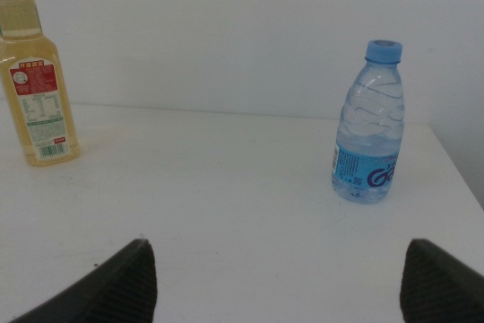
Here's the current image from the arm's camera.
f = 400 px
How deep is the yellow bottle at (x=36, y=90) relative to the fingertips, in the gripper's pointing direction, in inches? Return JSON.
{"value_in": 13.1}
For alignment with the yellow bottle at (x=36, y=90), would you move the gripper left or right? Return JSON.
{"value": "left"}
